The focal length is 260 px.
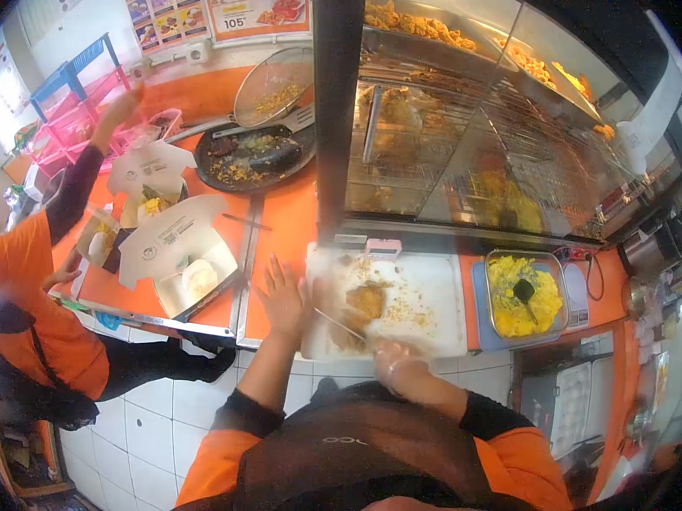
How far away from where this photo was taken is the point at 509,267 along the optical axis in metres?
0.550

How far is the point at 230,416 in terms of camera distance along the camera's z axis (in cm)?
33.8

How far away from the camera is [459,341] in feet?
1.633

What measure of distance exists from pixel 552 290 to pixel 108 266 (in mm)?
1167

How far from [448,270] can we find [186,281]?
568mm

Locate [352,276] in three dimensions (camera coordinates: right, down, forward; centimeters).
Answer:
(2.3, 4.3, 53.2)

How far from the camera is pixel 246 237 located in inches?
22.40

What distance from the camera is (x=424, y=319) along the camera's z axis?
0.513 m

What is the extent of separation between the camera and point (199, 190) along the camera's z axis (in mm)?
572

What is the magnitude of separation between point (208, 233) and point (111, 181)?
36.2 cm

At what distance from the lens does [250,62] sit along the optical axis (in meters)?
0.656

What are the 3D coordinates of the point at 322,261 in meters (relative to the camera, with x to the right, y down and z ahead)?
(-0.038, 0.012, 0.544)

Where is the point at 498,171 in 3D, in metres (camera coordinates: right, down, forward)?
(0.428, -0.223, 0.589)

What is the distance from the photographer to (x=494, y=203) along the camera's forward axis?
0.618 meters

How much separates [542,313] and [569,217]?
29.5cm

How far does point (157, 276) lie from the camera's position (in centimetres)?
45.2

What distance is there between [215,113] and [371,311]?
1030 mm
